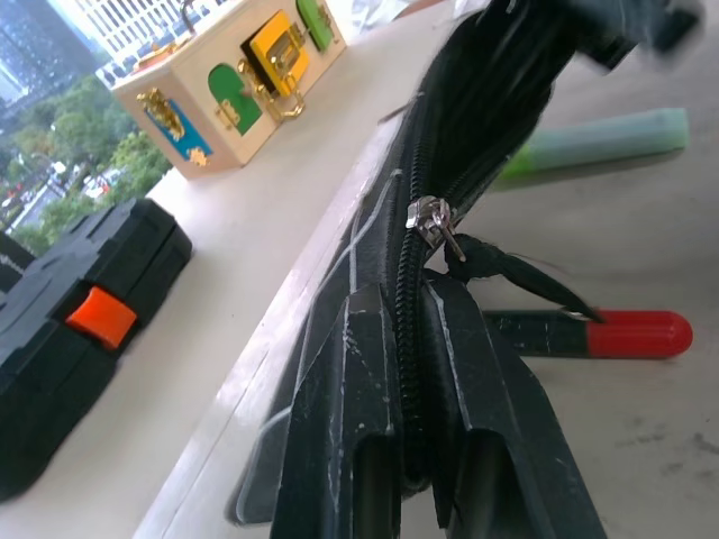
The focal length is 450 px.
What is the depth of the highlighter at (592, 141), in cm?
23.6
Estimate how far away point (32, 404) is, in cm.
25.0
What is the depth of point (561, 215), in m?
0.216
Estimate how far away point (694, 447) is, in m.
0.129
